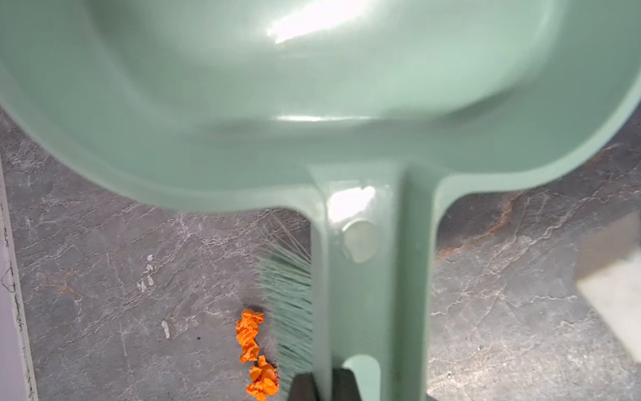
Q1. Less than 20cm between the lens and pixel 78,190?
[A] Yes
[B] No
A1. [B]

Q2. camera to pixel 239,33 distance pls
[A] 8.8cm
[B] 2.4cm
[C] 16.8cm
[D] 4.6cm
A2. [A]

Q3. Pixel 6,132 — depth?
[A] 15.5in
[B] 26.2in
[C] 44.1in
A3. [A]

